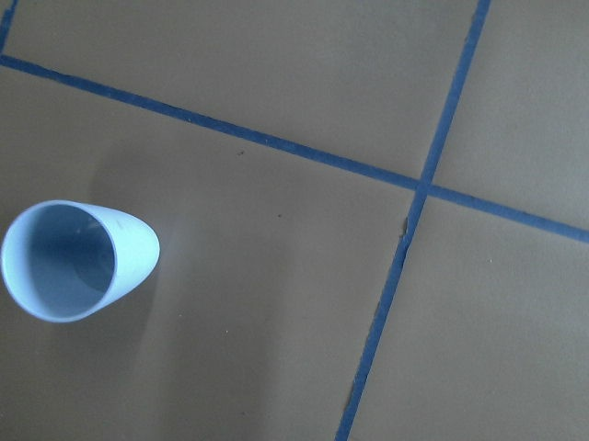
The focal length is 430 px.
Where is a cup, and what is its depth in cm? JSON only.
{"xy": [75, 256], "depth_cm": 34.1}
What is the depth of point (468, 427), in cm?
36.1
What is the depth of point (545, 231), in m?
0.36
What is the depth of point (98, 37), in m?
0.38
